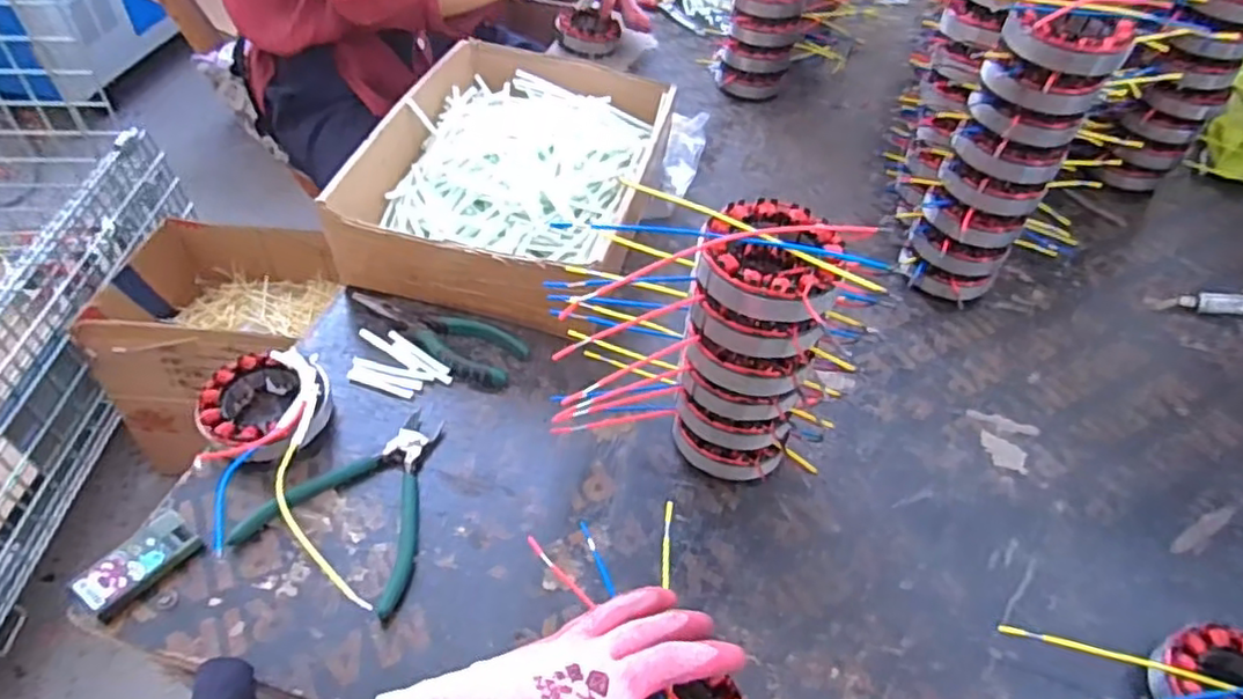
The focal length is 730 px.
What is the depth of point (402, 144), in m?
0.668
